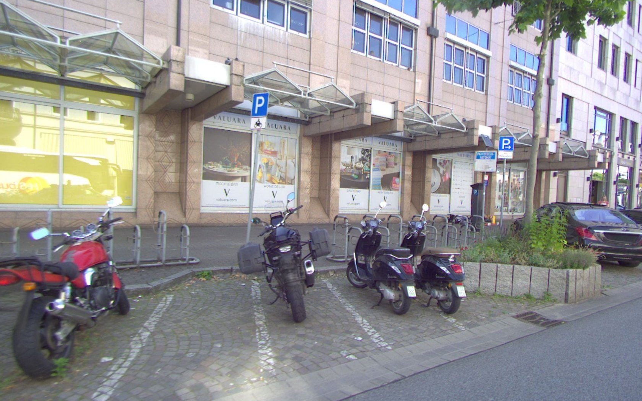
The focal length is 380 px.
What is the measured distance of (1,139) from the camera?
9.46 metres

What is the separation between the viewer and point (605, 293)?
6.77 m

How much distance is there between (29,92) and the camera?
30.4 ft

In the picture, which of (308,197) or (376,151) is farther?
(376,151)

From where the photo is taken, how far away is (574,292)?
6401 mm

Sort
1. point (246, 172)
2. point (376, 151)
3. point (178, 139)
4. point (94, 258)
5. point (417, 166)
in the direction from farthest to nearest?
1. point (417, 166)
2. point (376, 151)
3. point (246, 172)
4. point (178, 139)
5. point (94, 258)

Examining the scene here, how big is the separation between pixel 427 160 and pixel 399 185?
2073 millimetres

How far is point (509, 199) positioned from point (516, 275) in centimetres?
1917

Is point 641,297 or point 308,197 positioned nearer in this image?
point 641,297

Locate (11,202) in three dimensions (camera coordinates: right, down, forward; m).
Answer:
(-7.66, 0.04, 9.19)

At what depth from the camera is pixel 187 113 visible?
11.3 m

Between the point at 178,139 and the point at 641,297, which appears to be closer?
the point at 641,297

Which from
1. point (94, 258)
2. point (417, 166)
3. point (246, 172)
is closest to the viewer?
point (94, 258)

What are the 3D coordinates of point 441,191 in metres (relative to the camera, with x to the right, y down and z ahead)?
(5.93, -0.44, 18.73)

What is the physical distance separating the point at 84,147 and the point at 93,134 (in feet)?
1.49

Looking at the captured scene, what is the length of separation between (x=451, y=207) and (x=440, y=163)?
2291mm

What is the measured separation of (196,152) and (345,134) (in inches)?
208

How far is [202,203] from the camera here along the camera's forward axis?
39.1 ft

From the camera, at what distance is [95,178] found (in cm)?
1069

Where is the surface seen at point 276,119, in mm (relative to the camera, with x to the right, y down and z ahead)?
(-1564, -2744, 13284)

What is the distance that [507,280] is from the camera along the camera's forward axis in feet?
20.7

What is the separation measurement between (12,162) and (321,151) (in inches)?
376

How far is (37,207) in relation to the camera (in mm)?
9427
